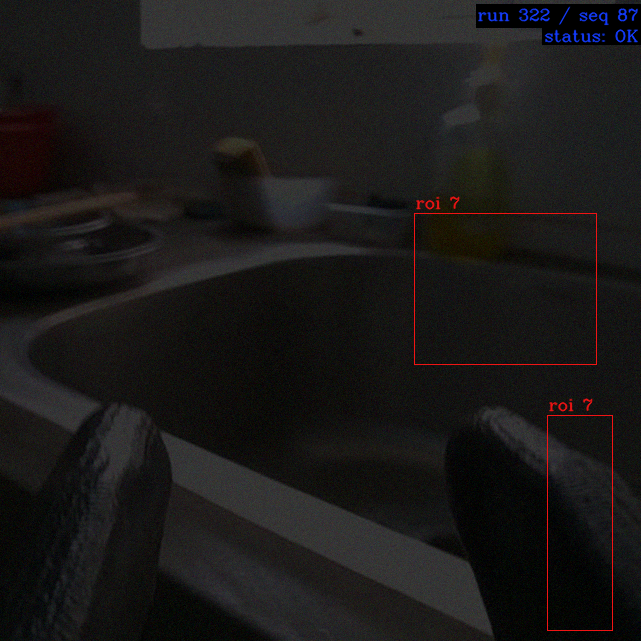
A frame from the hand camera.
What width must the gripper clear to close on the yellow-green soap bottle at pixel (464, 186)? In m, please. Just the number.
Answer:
0.061
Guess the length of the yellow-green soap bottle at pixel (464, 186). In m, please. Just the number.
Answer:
0.198
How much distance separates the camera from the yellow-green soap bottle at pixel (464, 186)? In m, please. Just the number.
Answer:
0.621
